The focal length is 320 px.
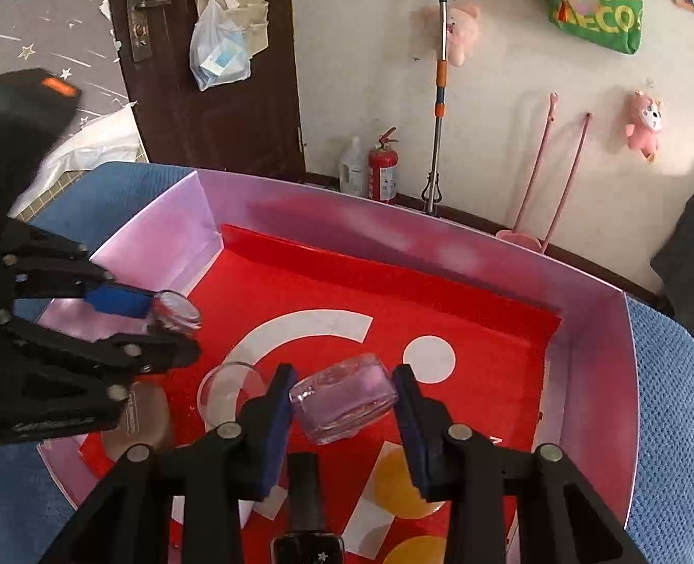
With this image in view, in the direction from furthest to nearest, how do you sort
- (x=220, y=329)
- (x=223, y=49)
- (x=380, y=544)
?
(x=223, y=49) > (x=220, y=329) > (x=380, y=544)

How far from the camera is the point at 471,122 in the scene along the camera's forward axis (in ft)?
3.357

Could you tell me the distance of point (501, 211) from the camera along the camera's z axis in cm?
122.9

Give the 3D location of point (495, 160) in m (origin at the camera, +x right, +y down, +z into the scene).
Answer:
(0.585, -0.485, 1.085)

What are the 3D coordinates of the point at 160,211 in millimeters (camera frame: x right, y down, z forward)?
(-139, -54, 202)

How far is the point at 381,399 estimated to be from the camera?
101 millimetres

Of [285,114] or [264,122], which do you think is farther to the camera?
[285,114]

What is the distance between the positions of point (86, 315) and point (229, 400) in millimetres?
118

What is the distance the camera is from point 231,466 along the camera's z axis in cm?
6.4

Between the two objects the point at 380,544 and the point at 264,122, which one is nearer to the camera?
the point at 380,544

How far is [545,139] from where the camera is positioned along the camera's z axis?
2.903 ft

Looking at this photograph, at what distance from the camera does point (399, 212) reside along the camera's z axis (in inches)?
6.90

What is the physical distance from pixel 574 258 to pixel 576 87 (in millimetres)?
759

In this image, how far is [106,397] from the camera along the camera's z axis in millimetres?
78

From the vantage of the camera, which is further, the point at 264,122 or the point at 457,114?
the point at 264,122

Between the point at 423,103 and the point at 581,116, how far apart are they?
61.6cm

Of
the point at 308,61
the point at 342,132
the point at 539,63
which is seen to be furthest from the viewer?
the point at 342,132

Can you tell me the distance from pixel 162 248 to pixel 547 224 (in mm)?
1377

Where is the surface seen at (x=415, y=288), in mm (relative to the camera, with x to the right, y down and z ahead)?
(44, 4, 198)

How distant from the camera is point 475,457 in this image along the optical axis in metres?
0.063

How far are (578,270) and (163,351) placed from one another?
22.2 centimetres

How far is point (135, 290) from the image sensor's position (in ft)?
0.478

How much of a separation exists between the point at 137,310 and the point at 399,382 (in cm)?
14.6
